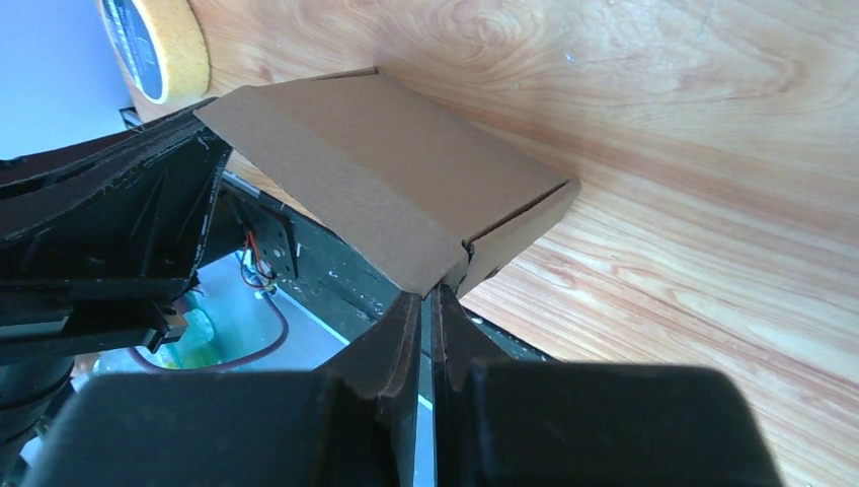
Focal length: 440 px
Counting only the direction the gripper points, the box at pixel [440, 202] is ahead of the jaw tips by 2.7 centimeters.
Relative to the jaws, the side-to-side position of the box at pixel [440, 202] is 1.1 centimeters to the right.
